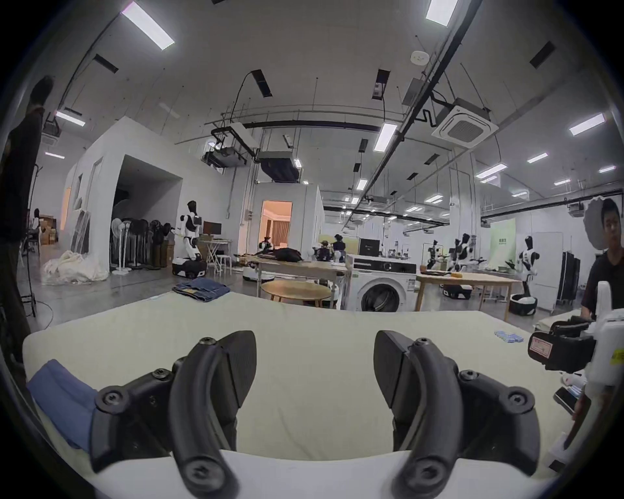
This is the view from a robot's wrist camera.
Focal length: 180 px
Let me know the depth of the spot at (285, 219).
269.0 inches
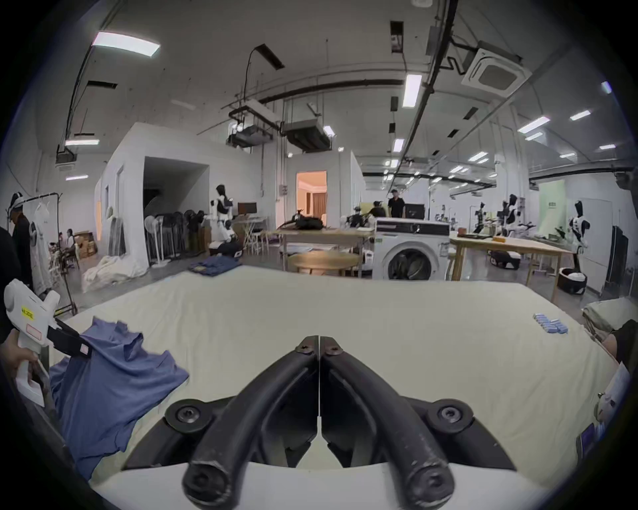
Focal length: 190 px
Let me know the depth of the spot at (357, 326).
19.7 inches
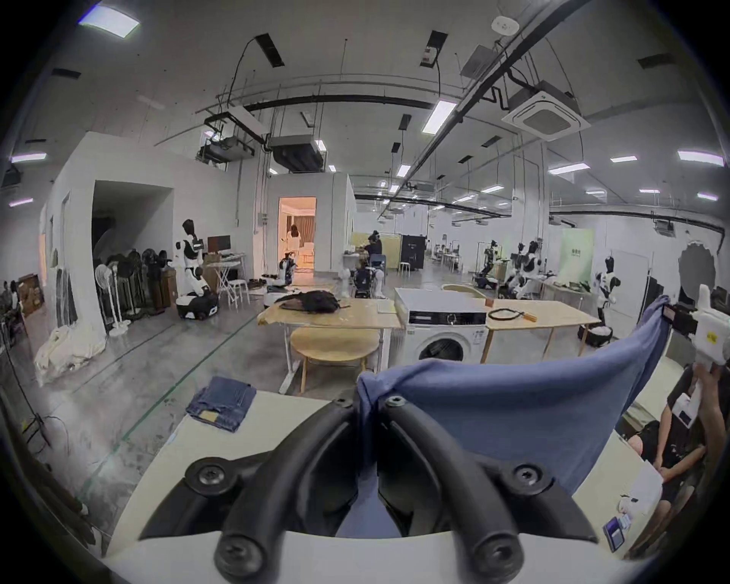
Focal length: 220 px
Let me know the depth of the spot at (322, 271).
244.9 inches
